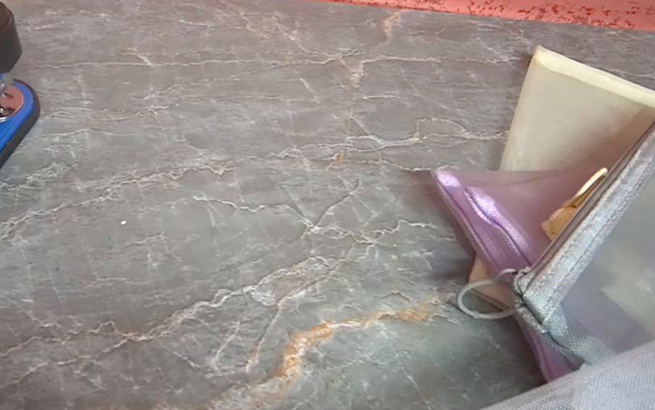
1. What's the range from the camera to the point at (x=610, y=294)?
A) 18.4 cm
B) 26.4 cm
B
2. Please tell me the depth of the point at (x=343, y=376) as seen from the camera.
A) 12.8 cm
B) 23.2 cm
B
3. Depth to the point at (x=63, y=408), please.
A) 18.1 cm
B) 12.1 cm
A
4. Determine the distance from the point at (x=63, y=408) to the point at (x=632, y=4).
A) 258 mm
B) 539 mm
B
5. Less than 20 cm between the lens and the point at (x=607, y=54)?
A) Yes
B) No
B
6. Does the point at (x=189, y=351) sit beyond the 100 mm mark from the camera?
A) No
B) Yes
B
